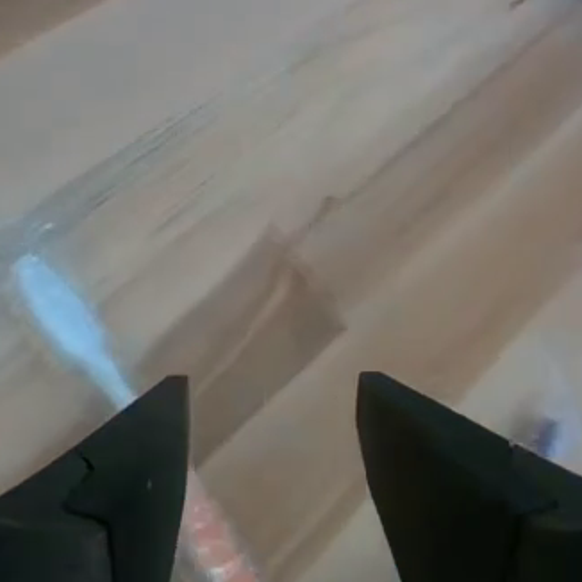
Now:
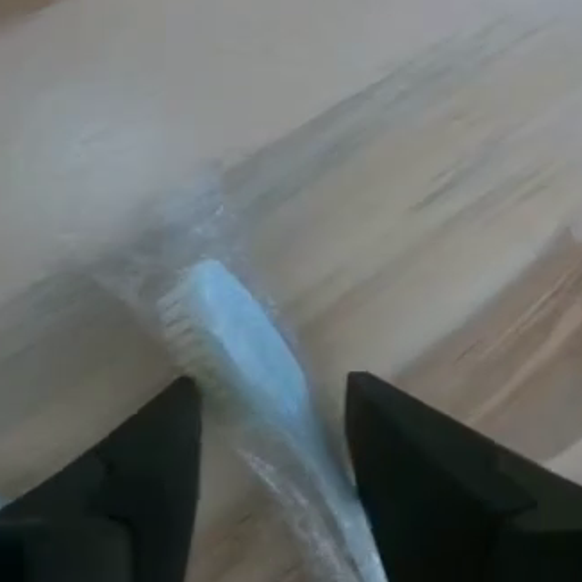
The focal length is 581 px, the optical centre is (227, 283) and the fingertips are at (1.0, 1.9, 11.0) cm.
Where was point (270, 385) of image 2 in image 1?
[81, 340]
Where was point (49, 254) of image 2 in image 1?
out of view
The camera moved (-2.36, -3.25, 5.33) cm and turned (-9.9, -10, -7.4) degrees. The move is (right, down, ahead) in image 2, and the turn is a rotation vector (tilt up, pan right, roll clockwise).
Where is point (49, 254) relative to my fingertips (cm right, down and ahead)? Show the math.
Match in image 1: out of view, so can't triangulate
Estimated depth ≈ 10.8 cm
Right of the camera = (x − centre x) × depth / focal length = (49 − 227) × 10.8 / 581 = -3.3 cm
Down from the camera = (y − centre y) × depth / focal length = (254 − 283) × 10.8 / 581 = -0.5 cm
Offset = (right, down, depth) − fingertips = (-3.3, -0.5, 10.8) − (1.0, 1.9, 11.0) = (-4.3, -2.4, -0.2) cm
Would the fingertips close on that exact spot? no
